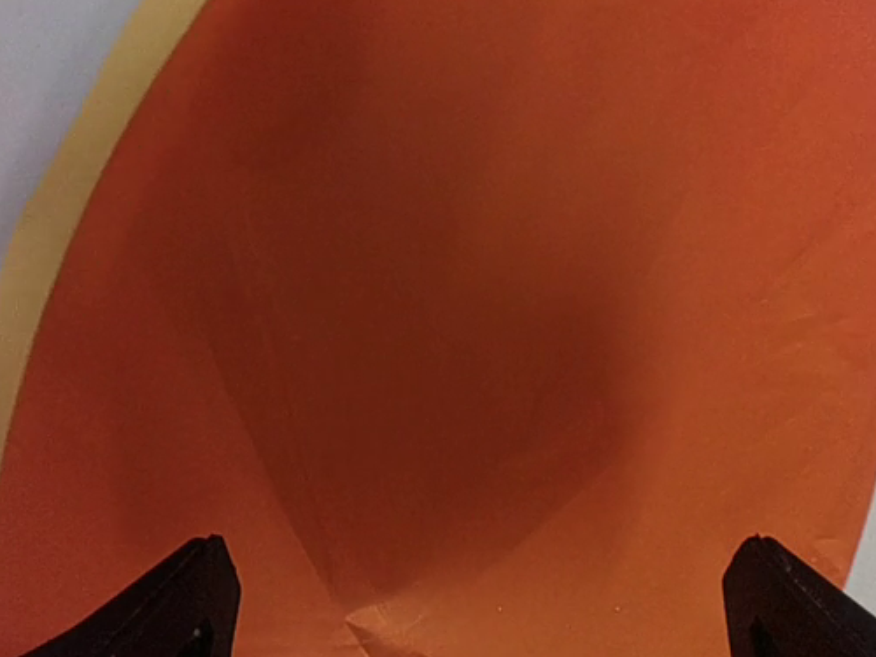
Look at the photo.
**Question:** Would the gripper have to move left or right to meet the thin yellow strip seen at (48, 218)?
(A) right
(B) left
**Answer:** (B)

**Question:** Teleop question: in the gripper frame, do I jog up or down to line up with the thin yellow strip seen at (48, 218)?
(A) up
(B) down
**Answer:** (A)

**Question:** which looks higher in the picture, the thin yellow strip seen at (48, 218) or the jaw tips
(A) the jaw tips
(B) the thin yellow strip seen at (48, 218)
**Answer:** (B)

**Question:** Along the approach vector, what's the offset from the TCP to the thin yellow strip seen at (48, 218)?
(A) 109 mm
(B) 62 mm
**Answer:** (B)

